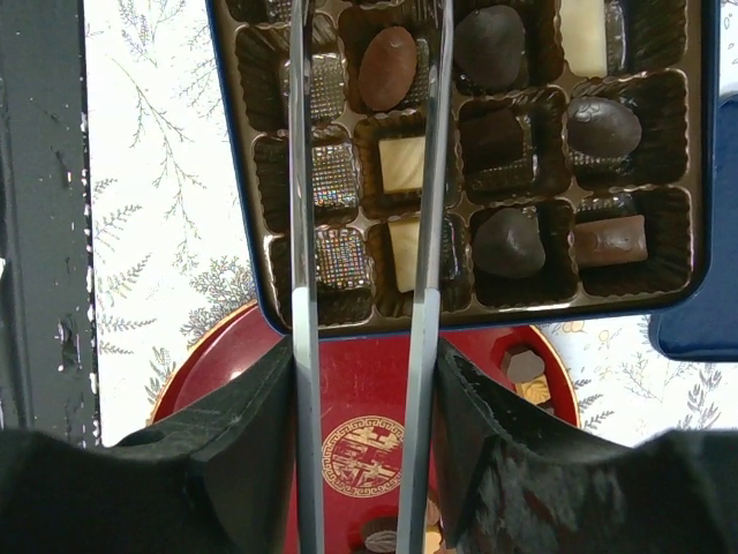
Question: What is the distance between the camera and the red plate @ <359, 374>? A rough figure will do.
Answer: 13 in

Question: What is the distance between the camera and the surface at <674, 424>? A rough figure will do.
Answer: 16 in

Question: What is the distance between the camera and the surface at <639, 143>? A rough figure will do.
Answer: 7 in

Question: What is the distance between the camera and the surface at <661, 399>? A rough figure will do.
Answer: 15 in

Question: What is the distance between the camera and the surface at <27, 301>? A rough figure will do.
Answer: 12 in

